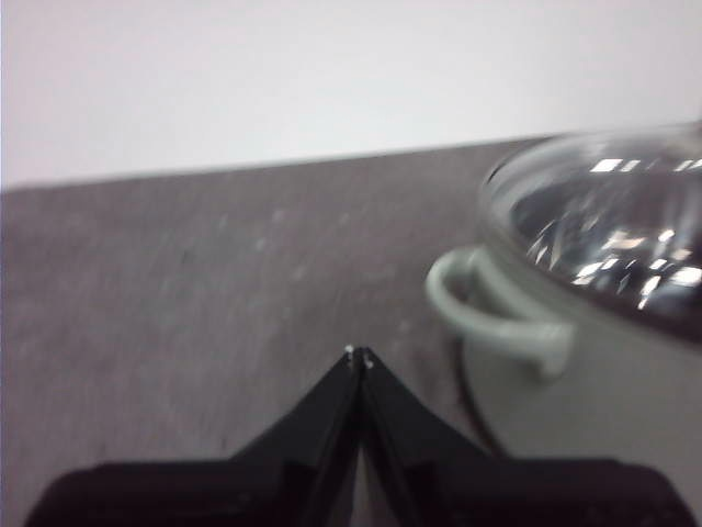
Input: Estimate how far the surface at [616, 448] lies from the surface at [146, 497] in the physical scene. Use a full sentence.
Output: Going straight from the surface at [146, 497] to the surface at [616, 448] covers 189 mm.
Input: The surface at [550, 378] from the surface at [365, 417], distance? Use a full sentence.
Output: The surface at [550, 378] and the surface at [365, 417] sit about 129 mm from each other.
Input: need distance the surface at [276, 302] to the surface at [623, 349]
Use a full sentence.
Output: The surface at [276, 302] and the surface at [623, 349] sit about 308 mm from each other.
